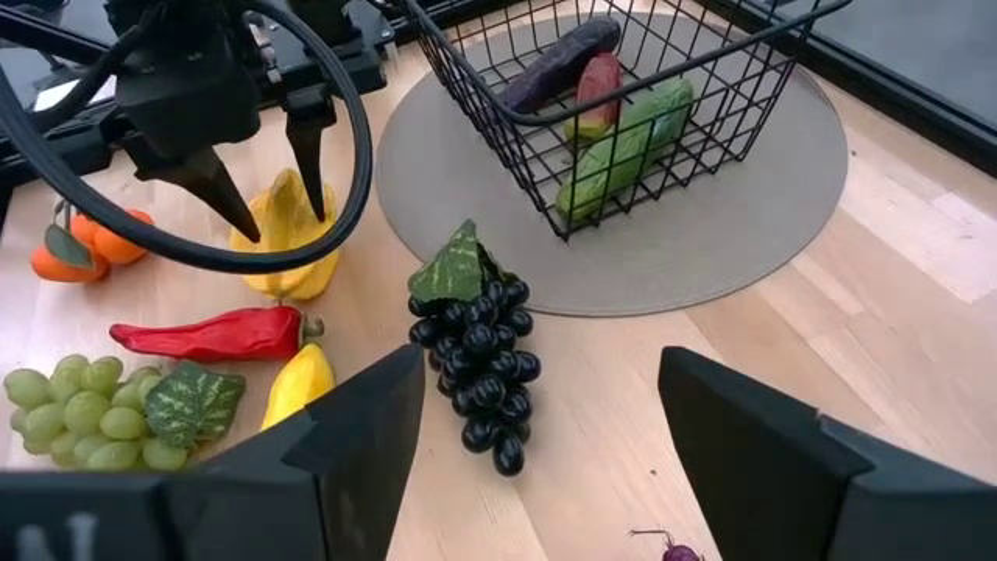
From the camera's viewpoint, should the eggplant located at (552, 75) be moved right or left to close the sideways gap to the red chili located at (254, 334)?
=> left
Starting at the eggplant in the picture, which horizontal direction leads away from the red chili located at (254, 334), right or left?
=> right
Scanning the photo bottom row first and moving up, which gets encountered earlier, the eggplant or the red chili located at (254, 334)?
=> the red chili
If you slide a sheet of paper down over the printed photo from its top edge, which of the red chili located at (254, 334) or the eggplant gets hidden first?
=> the eggplant
